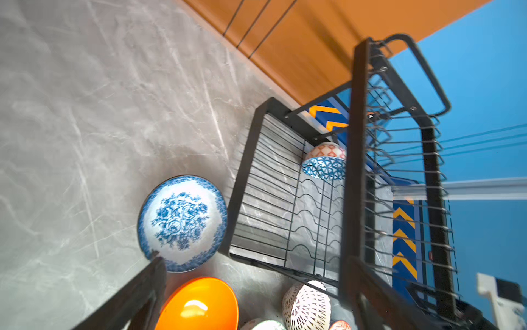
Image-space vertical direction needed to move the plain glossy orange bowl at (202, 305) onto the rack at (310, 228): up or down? up
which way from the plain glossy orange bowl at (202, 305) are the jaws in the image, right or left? right
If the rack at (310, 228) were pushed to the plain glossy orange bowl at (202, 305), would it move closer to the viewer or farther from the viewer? closer
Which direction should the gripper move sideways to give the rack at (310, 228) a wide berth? left
